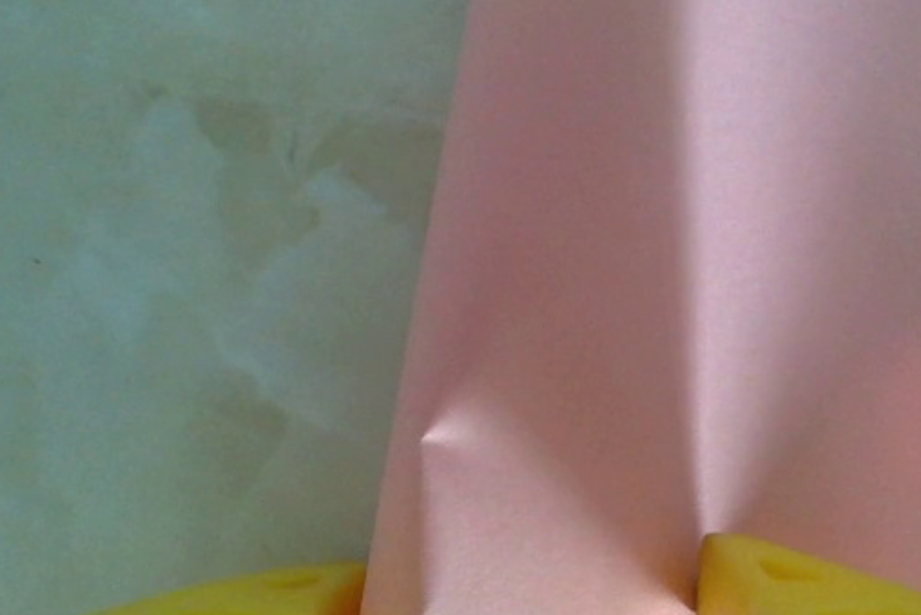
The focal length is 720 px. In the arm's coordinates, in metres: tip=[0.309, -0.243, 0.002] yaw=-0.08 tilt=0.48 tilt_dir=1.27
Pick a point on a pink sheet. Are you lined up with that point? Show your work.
Pink sheet: at (740, 229)
Where the gripper would land: (534, 567)
Offset right in the image ≈ 0.025 m
Offset up in the image ≈ 0.044 m
Image right, in the arm's axes = (cos(yaw), sin(yaw)) = (cos(-0.08), sin(-0.08)) = (0.997, -0.080)
Image up, in the arm's axes = (-sin(yaw), cos(yaw)) = (0.080, 0.997)
Move = offset right · image right + offset up · image up = 0.025 · (0.997, -0.080) + 0.044 · (0.080, 0.997) = (0.028, 0.042) m
Target = tip + move = (0.309, -0.243) + (0.028, 0.042) = (0.337, -0.201) m
Distance to move = √(0.028² + 0.042²) = 0.050 m
Lined up (within 0.02 m)? 0.050 ≥ 0.02, so no
